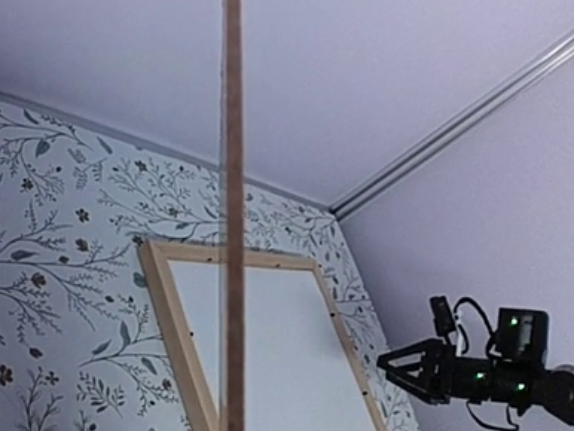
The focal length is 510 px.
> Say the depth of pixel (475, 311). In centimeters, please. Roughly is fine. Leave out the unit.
88
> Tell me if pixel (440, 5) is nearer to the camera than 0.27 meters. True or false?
false
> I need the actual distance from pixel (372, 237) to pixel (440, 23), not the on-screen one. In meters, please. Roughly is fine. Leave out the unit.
0.48
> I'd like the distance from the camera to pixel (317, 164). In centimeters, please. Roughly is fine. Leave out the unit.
93
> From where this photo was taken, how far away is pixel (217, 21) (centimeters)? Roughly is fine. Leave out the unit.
58
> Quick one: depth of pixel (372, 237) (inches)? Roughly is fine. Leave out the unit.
41
